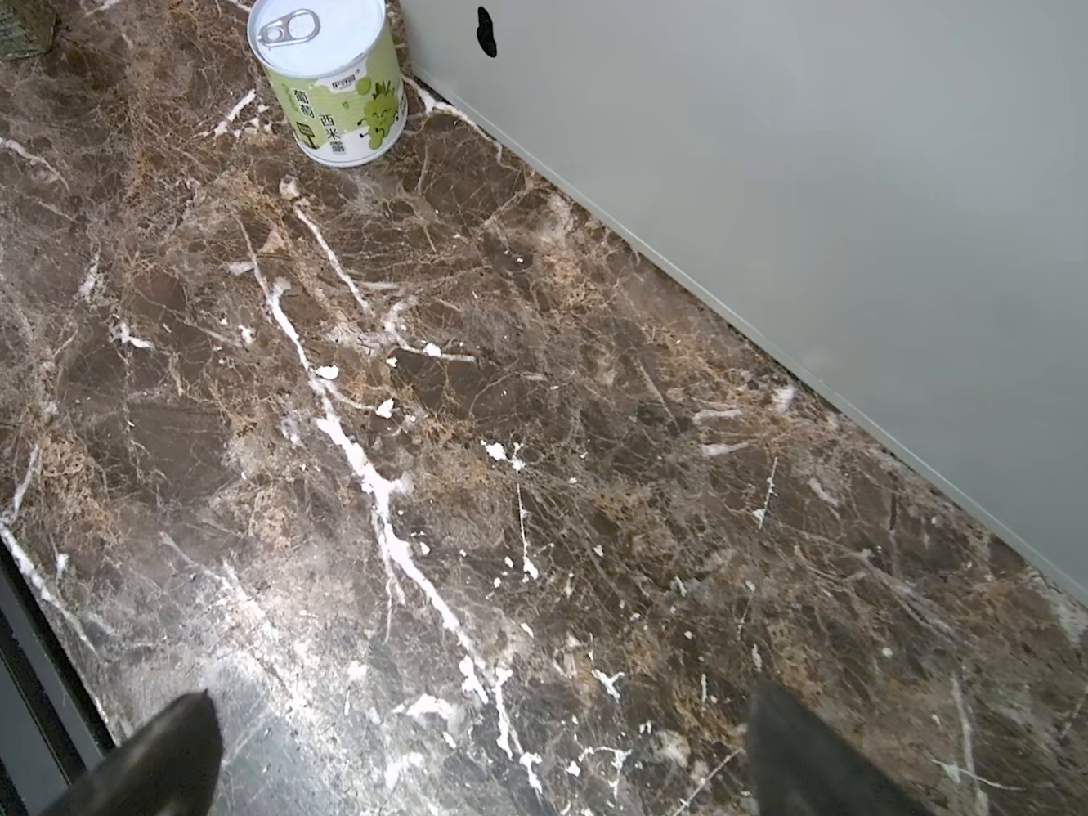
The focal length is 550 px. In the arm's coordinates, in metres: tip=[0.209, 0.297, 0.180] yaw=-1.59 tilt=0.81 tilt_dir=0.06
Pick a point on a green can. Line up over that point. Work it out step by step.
Green can: pixel (321, 41)
Where the gripper would land: (506, 652)
Offset right in the image ≈ -0.090 m
Offset up in the image ≈ 0.282 m
Image right, in the arm's axes = (cos(yaw), sin(yaw)) = (cos(-1.59), sin(-1.59)) = (-0.019, -1.000)
Image up, in the arm's axes = (-sin(yaw), cos(yaw)) = (1.000, -0.019)
Move = offset right × image right + offset up × image up = -0.090 × (-0.019, -1.000) + 0.282 × (1.000, -0.019) = (0.284, 0.085) m
Goal = tip + move = (0.209, 0.297) + (0.284, 0.085) = (0.493, 0.382) m
Distance to move = √(0.284² + 0.085²) = 0.296 m
Lined up to begin with (within 0.02 m)? 0.296 ≥ 0.02, so no
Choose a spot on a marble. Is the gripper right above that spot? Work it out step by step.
Marble: pixel (392, 474)
Where the gripper would land: (506, 652)
Offset right in the image ≈ -0.058 m
Offset up in the image ≈ 0.079 m
Image right, in the arm's axes = (cos(yaw), sin(yaw)) = (cos(-1.59), sin(-1.59)) = (-0.019, -1.000)
Image up, in the arm's axes = (-sin(yaw), cos(yaw)) = (1.000, -0.019)
Move = offset right × image right + offset up × image up = -0.058 × (-0.019, -1.000) + 0.079 × (1.000, -0.019) = (0.080, 0.056) m
Goal = tip + move = (0.209, 0.297) + (0.080, 0.056) = (0.289, 0.353) m
Distance to move = √(0.080² + 0.056²) = 0.098 m
Lined up (within 0.02 m)? 0.098 ≥ 0.02, so no
